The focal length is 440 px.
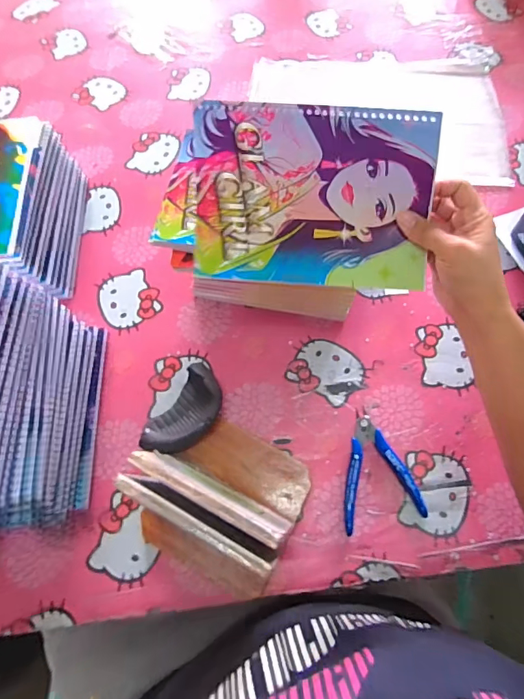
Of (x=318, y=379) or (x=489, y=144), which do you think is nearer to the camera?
(x=318, y=379)

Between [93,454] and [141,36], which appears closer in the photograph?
[93,454]

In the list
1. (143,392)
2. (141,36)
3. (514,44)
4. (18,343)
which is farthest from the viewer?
(141,36)

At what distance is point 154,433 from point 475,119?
63.7cm

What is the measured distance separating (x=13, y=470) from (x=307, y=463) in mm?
273

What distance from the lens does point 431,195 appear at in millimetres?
329

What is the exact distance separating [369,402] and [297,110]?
0.327 metres

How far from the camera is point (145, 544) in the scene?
0.510m

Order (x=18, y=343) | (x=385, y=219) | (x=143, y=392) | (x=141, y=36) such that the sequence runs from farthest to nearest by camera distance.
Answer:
(x=141, y=36), (x=143, y=392), (x=18, y=343), (x=385, y=219)

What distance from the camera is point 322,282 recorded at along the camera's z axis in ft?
1.208

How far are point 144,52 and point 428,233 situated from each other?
0.690m

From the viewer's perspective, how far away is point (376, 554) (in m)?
0.469

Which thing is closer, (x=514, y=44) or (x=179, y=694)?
(x=179, y=694)

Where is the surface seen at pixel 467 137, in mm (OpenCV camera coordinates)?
(321, -331, 603)

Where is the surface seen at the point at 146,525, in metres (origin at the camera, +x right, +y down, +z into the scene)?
(-0.114, 0.176, 0.513)

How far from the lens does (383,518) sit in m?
0.477

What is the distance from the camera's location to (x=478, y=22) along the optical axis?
26.42 inches

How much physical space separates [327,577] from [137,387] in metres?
0.293

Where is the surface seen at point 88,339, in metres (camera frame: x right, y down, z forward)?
(-0.197, -0.019, 0.553)

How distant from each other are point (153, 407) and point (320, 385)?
0.196 metres

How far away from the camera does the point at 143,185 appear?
652mm

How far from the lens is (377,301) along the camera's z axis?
544 millimetres

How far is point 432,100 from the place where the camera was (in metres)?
0.631
